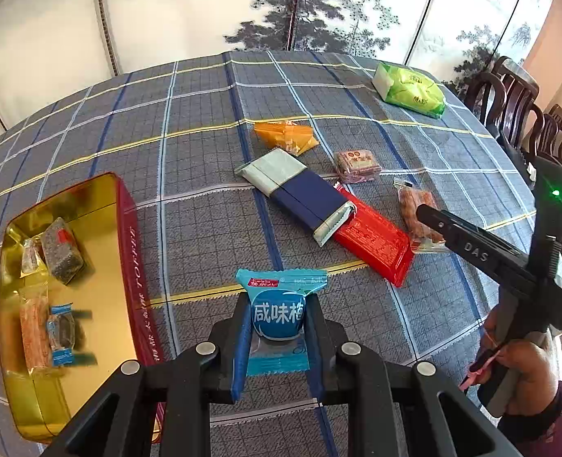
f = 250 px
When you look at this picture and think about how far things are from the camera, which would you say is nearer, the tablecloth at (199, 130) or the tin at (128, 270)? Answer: The tin.
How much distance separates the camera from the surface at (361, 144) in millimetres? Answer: 315 mm.
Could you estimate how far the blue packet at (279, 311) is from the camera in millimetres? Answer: 101 mm.
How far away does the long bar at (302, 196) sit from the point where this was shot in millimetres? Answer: 232 mm.
